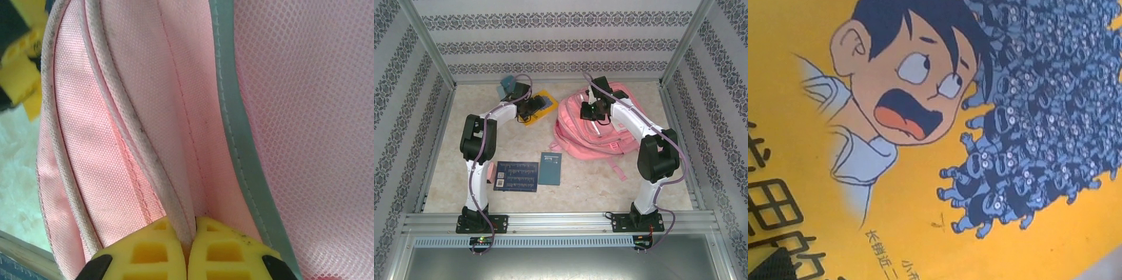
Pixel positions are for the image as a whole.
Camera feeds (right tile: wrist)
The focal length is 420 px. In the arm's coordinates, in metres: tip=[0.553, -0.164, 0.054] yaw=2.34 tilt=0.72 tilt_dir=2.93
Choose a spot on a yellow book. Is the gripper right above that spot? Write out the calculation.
Yellow book: pixel (890, 77)
Spot straight below the gripper: (904, 239)
Error right in the image ~ -0.004 m
Error up in the image ~ 0.044 m
Image right, in the arm's axes = (cos(yaw), sin(yaw)) = (cos(2.34), sin(2.34)) = (-0.696, 0.718)
Image up, in the arm's axes = (-sin(yaw), cos(yaw)) = (-0.718, -0.696)
Move = error right * image right + error up * image up = -0.004 * (-0.696, 0.718) + 0.044 * (-0.718, -0.696) = (-0.029, -0.033) m
Target = tip + move = (0.553, -0.164) + (-0.029, -0.033) = (0.524, -0.197) m
Distance to move = sqrt((-0.029)**2 + (-0.033)**2) = 0.044 m
Lined up (within 0.02 m)? 0.044 >= 0.02, so no
